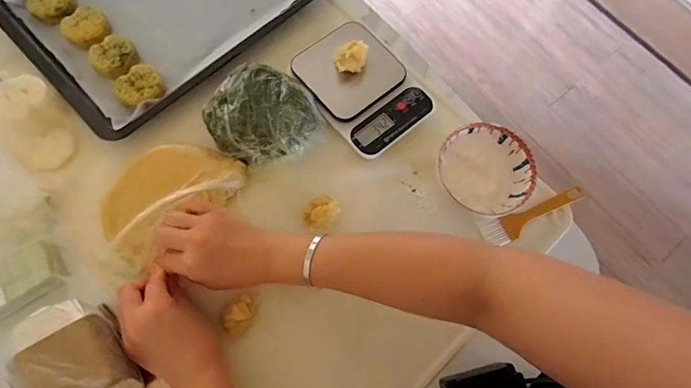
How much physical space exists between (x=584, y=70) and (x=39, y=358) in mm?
1678

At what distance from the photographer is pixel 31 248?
1.526 ft

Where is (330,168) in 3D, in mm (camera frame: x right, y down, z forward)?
(-19, -32, 528)

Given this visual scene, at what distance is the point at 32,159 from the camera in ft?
1.685

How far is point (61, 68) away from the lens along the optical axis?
0.548m

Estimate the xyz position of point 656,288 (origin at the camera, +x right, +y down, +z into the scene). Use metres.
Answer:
(0.943, 0.286, 1.242)

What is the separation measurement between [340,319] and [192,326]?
0.538 ft

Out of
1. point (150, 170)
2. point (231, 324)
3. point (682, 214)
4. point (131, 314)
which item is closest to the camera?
point (131, 314)

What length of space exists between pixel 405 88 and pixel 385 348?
0.336 meters

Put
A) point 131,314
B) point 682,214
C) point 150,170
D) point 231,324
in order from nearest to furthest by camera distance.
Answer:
point 131,314 < point 231,324 < point 150,170 < point 682,214

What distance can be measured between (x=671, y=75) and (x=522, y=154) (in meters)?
1.397

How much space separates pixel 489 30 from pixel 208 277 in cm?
144.3

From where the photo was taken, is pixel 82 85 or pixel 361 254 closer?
pixel 361 254

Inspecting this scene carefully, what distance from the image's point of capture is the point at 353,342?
472mm

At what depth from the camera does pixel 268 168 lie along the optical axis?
525 millimetres

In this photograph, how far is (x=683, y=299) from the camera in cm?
122.7

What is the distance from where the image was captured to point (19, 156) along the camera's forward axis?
20.22 inches

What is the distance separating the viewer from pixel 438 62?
4.761 feet

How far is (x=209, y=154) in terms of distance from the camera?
0.520m

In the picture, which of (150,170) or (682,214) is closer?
(150,170)

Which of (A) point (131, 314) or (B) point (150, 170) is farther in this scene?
(B) point (150, 170)

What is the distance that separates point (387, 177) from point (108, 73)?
15.68 inches

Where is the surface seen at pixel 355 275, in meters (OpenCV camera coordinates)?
(0.010, 0.079, 0.396)
